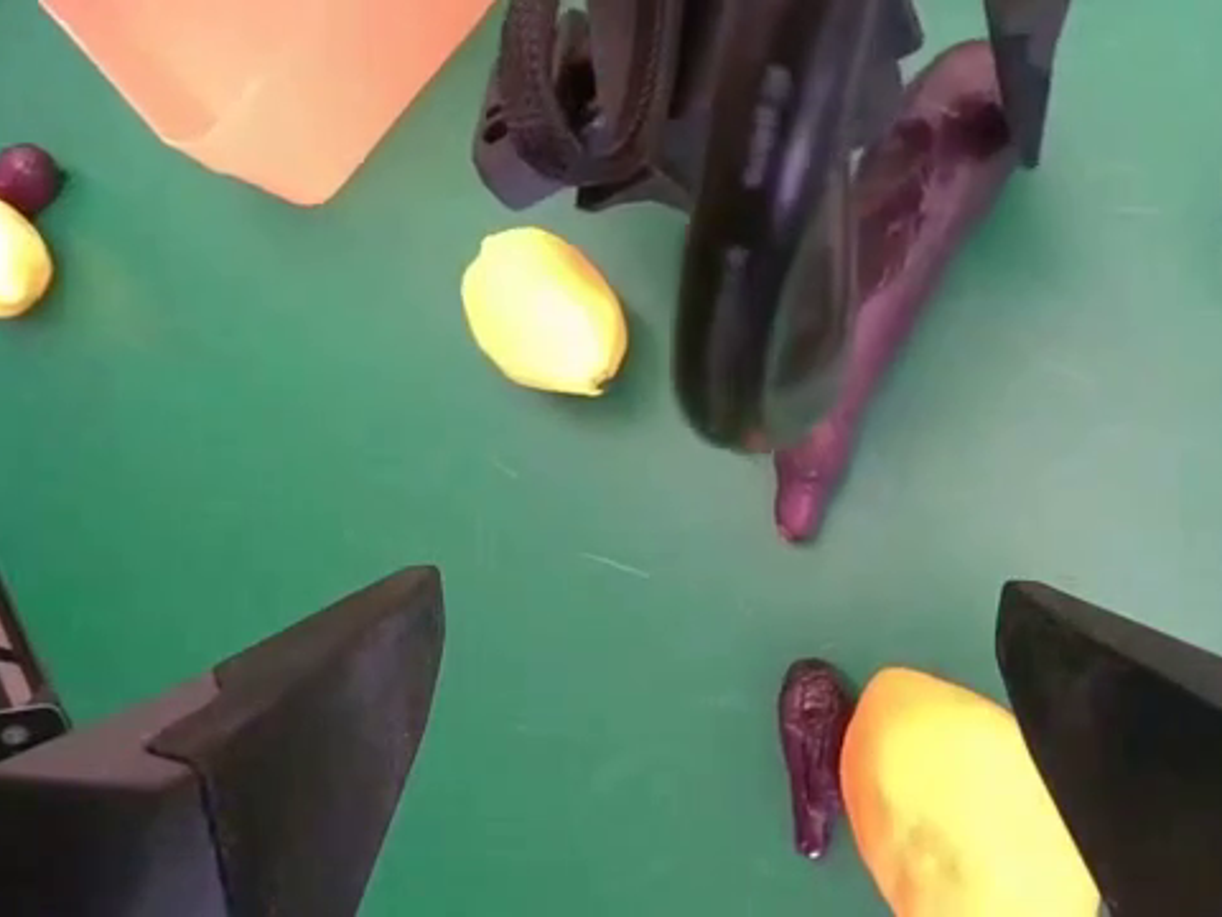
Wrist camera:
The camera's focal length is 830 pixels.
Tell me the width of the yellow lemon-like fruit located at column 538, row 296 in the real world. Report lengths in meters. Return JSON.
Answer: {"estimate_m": 0.063}
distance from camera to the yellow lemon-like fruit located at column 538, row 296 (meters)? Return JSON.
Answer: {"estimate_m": 0.273}
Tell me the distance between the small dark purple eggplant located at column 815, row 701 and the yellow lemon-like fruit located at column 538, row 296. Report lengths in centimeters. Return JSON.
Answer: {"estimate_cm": 15.6}
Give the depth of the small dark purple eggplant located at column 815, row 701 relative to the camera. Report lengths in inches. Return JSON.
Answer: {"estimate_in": 9.8}
